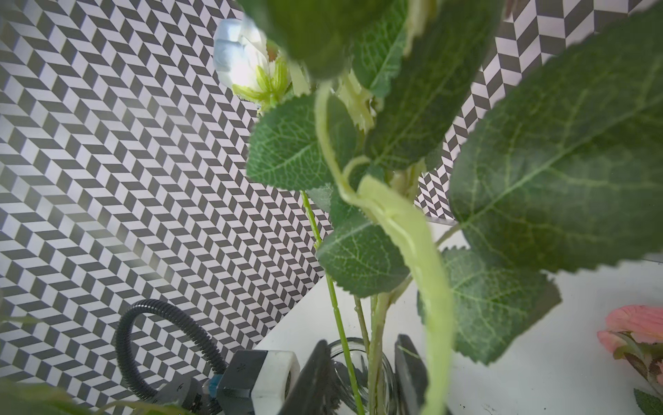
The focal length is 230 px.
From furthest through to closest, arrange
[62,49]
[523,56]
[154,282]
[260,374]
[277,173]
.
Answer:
[154,282]
[62,49]
[523,56]
[260,374]
[277,173]

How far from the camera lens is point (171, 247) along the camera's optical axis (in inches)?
21.08

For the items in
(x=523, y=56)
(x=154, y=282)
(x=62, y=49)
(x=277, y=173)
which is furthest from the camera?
(x=154, y=282)

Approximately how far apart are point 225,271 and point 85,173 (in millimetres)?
330

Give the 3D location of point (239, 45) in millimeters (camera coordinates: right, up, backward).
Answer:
(-66, 103, -155)

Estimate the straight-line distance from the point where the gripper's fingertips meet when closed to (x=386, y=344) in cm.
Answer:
36.2

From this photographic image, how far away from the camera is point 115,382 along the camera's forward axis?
525 millimetres

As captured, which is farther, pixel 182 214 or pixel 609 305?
pixel 182 214

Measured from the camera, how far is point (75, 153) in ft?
1.396

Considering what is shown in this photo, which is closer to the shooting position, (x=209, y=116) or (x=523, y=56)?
(x=523, y=56)

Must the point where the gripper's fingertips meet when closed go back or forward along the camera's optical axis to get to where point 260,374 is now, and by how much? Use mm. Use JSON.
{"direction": "forward", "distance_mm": 66}

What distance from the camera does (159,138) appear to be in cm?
48.6

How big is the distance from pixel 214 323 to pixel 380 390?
2.123 feet

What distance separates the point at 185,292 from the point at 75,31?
0.508 m

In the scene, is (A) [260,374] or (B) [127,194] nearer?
(A) [260,374]

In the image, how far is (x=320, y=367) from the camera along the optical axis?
0.076 meters

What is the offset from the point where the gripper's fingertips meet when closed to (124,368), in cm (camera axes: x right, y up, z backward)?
(-19.0, -7.5, -10.6)

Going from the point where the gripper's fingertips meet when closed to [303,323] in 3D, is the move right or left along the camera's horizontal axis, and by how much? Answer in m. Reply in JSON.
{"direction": "left", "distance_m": 0.086}

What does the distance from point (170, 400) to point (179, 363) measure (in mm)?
542

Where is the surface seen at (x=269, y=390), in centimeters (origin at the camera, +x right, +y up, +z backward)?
(-4.5, -10.8, -15.1)

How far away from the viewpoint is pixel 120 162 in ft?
1.513

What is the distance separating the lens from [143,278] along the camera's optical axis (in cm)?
51.8

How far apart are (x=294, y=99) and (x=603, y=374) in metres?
0.421

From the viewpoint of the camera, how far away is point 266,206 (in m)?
0.636

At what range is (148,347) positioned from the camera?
558mm

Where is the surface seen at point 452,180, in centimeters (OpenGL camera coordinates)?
(3.8, 1.0, -7.6)

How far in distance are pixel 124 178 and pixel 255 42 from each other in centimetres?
49.5
